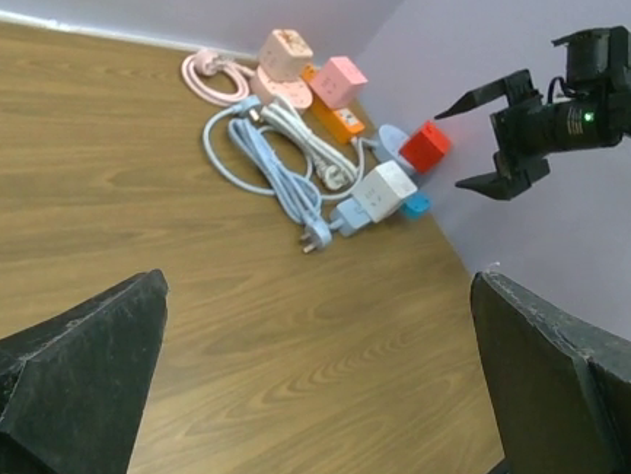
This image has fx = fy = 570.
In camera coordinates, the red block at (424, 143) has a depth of 94.8 centimeters.
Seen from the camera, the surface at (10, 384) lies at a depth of 8.3 centimeters.
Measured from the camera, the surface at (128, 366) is 12.6 centimeters away.
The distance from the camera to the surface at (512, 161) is 65.3 centimeters.
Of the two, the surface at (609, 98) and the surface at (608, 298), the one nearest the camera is the surface at (609, 98).
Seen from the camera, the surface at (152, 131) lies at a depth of 70.1 centimeters.
